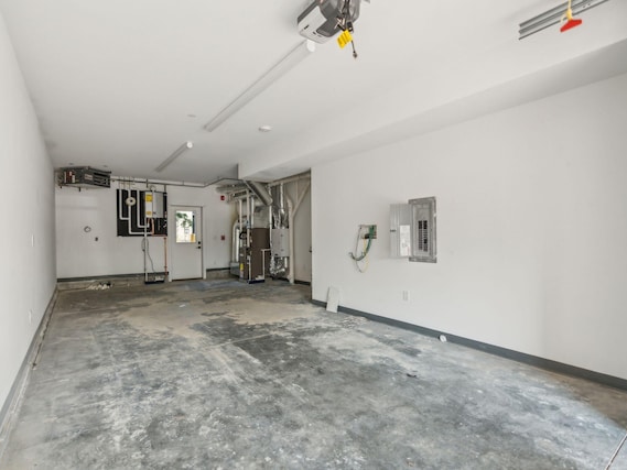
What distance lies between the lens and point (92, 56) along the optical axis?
9.35ft

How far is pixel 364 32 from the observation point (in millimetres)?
2602

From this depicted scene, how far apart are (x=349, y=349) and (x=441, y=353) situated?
94 cm

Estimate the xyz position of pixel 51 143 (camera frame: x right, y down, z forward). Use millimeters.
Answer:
(-4274, -1488, 5395)

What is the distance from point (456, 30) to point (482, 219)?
1841 mm

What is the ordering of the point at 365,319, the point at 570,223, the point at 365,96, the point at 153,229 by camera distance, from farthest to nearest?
1. the point at 153,229
2. the point at 365,319
3. the point at 365,96
4. the point at 570,223

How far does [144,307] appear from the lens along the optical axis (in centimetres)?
579

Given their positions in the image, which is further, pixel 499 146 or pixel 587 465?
pixel 499 146

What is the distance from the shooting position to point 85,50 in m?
2.74

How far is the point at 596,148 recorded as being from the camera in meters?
2.81

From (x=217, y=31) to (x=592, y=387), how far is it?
4.07 meters

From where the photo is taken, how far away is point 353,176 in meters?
5.10

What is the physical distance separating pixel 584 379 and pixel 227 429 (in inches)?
116

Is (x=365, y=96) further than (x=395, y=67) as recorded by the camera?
Yes

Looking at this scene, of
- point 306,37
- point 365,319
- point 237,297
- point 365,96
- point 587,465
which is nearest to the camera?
point 587,465

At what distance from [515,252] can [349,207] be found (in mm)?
2428

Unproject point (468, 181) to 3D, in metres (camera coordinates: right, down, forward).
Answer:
(1.69, -0.59, 3.68)

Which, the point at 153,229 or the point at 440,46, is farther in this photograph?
the point at 153,229

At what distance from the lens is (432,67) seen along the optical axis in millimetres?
3188

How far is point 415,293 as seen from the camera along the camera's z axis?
166 inches

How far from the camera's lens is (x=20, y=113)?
309 cm

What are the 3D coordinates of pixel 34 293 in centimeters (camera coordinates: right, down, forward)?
(-315, 66, 374)

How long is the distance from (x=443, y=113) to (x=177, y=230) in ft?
25.9
